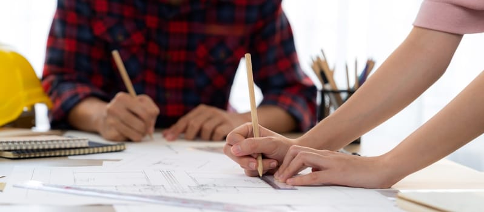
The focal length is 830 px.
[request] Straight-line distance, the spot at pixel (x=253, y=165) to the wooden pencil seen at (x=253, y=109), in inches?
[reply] 3.2 in
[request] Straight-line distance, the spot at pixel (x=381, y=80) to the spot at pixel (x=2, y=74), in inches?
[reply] 33.9 in
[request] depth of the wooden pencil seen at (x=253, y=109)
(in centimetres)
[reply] 117.0 cm
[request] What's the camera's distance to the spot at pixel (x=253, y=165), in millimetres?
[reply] 1183 mm
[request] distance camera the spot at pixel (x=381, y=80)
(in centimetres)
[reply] 123.2 cm
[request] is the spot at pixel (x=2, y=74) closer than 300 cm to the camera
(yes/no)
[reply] yes
